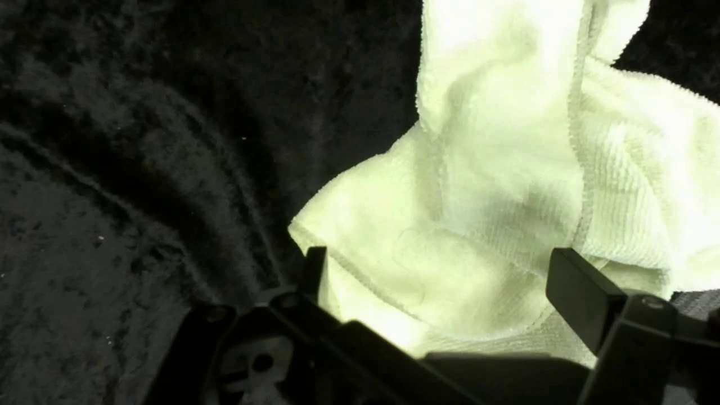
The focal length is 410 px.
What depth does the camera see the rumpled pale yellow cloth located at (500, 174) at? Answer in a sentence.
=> The rumpled pale yellow cloth located at (500, 174) has a depth from the camera of 0.171 meters.
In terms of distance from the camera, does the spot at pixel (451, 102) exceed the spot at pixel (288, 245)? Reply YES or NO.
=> NO
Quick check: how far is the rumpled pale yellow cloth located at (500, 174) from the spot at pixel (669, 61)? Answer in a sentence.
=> Measured in 3D, the distance from the rumpled pale yellow cloth located at (500, 174) to the spot at pixel (669, 61) is 0.118 meters.
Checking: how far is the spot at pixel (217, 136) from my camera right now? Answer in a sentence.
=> The distance from the camera to the spot at pixel (217, 136) is 0.215 meters.
